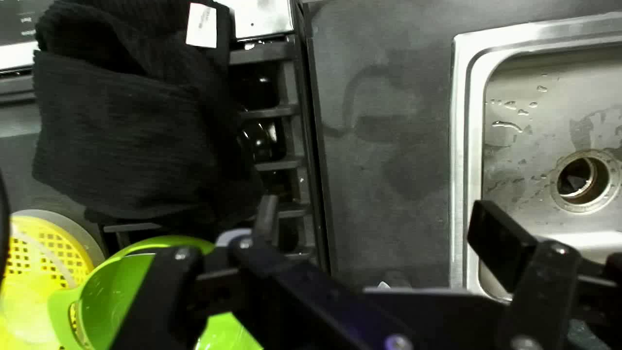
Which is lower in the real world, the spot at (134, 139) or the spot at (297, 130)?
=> The spot at (297, 130)
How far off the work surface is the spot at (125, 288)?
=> 5.6 inches
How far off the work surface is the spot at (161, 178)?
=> 6.2 inches
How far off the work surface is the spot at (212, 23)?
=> 3.9 inches
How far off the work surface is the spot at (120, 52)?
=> 4.7 inches
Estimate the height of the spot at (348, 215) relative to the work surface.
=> 0.0 inches
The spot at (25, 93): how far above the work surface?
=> 3.8 inches
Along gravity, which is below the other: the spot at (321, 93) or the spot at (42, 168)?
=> The spot at (321, 93)
